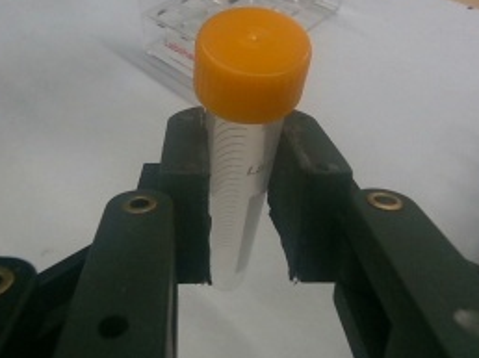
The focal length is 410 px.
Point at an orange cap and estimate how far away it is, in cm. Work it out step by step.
Pixel: (251, 39)
Opposite edges: (248, 123), (255, 8)
Size in pixels = √((255 − 248)² + (123 − 8)²) = 115 px
Real size ≈ 2.1 cm
Depth = focal length × real size / size in pixels = 410 × 2.1 / 115 = 7.5 cm
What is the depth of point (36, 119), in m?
0.260
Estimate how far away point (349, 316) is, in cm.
7.5
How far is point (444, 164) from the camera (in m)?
0.238
